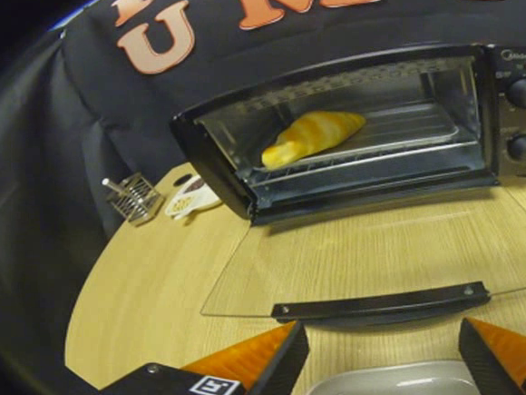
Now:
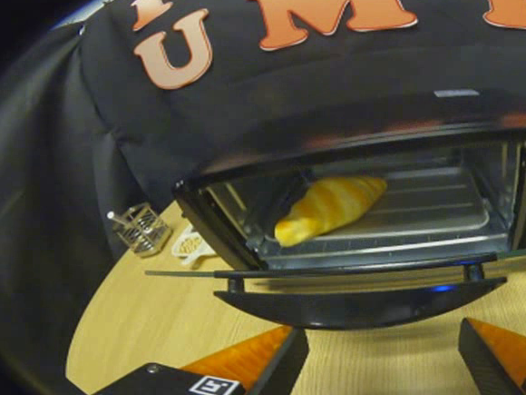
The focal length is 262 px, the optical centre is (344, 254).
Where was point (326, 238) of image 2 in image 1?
[310, 159]
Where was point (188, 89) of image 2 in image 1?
[172, 71]
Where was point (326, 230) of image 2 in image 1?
[309, 152]
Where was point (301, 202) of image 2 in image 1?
[286, 131]
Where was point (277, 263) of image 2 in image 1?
[266, 195]
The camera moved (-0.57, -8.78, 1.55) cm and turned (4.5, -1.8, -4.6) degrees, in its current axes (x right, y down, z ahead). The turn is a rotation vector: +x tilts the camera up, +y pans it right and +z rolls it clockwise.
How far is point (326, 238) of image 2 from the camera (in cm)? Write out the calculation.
In image 1: (310, 159)
Lens distortion: too large to triangulate
Depth ≈ 34.8 cm
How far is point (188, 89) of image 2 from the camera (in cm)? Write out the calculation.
In image 1: (172, 71)
Lens distortion: too large to triangulate
Depth ≈ 57.7 cm
